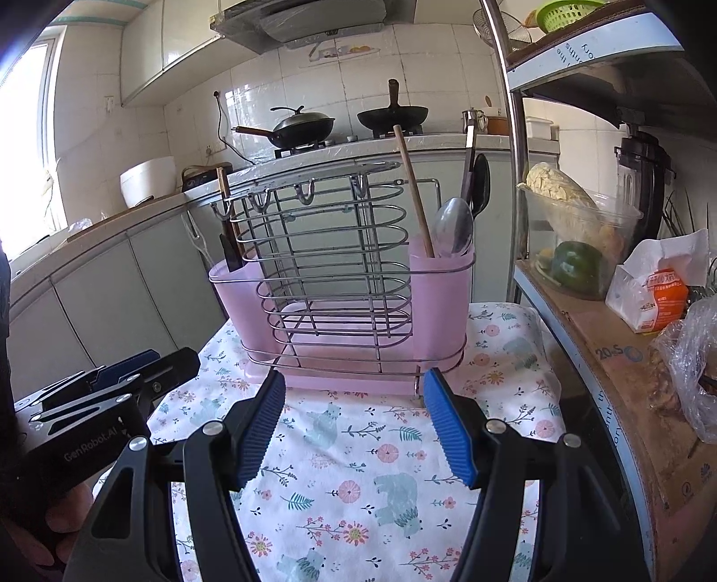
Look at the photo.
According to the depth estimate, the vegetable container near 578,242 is 34.0 cm from the camera.
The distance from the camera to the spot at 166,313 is 90.7 cm.
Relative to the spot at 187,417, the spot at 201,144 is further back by 105.1 cm.
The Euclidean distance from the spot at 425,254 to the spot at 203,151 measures 182.3 cm.
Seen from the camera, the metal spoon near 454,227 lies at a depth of 19.5 cm.
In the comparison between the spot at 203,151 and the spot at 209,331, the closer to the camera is the spot at 209,331.
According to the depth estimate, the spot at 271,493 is 21.2 cm from the camera.
